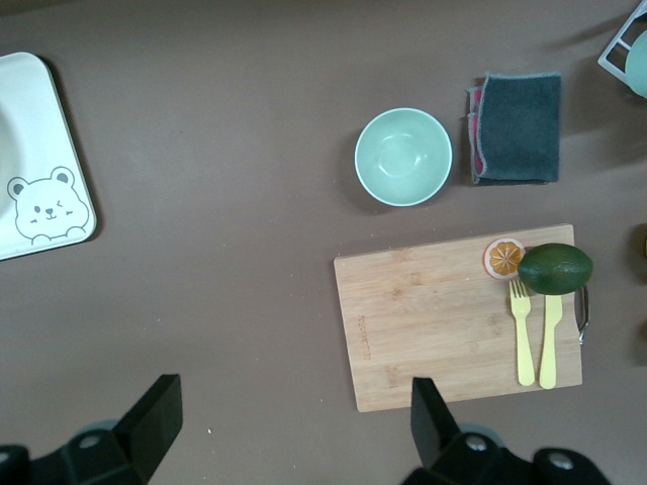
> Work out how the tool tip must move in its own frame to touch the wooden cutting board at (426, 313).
right: 15.6 centimetres; down: 8.4 centimetres; forward: 38.3 centimetres
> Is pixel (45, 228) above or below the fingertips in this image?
above
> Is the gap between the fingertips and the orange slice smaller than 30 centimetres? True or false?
false
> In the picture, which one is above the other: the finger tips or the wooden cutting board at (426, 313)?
the wooden cutting board at (426, 313)
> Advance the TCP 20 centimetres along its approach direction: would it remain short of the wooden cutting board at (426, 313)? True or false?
true
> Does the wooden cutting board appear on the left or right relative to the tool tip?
right
